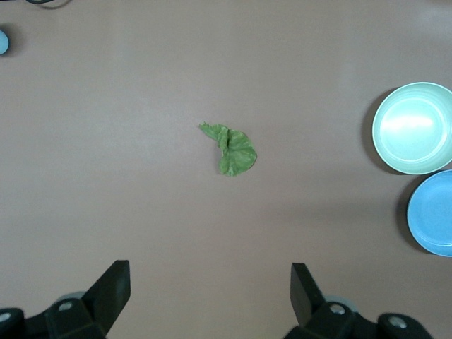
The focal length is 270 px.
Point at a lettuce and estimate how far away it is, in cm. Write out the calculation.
Location: (234, 150)
Endpoints: (220, 124), (242, 172)
Size in the image = √((242 − 220)² + (172 − 124)²) = 53 px
Physical size ≈ 12.0 cm
Depth = focal length × physical size / size in the image = 270 × 12.0 / 53 = 61.1 cm
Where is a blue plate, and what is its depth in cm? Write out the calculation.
Location: (432, 212)
Endpoints: (429, 177), (429, 251)
Size in the image = 251 − 177 = 74 px
Physical size ≈ 16.7 cm
Depth = focal length × physical size / size in the image = 270 × 16.7 / 74 = 60.9 cm
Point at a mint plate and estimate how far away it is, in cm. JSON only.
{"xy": [413, 126], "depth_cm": 60.3}
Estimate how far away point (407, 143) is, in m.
0.606
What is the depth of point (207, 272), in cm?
66.7
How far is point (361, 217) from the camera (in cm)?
63.6
